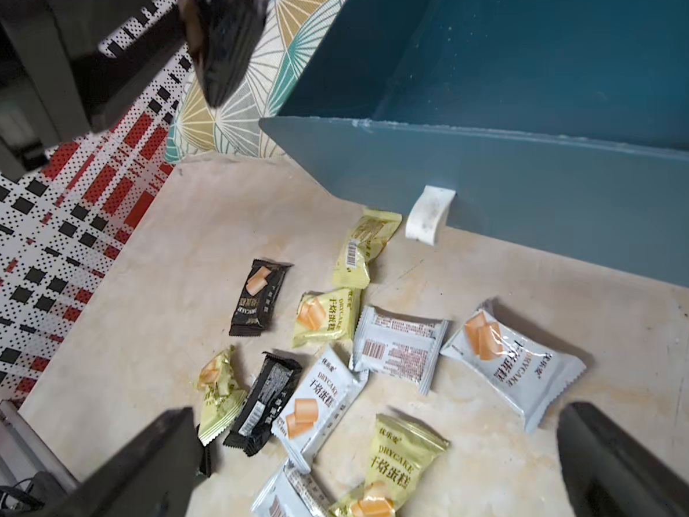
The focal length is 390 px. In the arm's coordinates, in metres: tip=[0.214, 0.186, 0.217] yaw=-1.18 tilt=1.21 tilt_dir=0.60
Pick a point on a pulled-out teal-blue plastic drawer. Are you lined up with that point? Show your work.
Pulled-out teal-blue plastic drawer: pixel (536, 209)
Going straight down, the gripper lands at: (533, 516)
Error right in the picture ≈ 0.050 m
Error up in the picture ≈ 0.069 m
Picture right, in the arm's axes = (cos(yaw), sin(yaw)) = (cos(-1.18), sin(-1.18)) = (0.381, -0.925)
Picture up, in the arm's axes = (-sin(yaw), cos(yaw)) = (0.925, 0.381)
Move = error right · picture right + error up · picture up = 0.050 · (0.381, -0.925) + 0.069 · (0.925, 0.381) = (0.083, -0.020) m
New position = tip + move = (0.214, 0.186) + (0.083, -0.020) = (0.297, 0.166) m
Length of the move = √(0.083² + (-0.020)²) = 0.085 m
Lined up (within 0.02 m)? 0.085 ≥ 0.02, so no
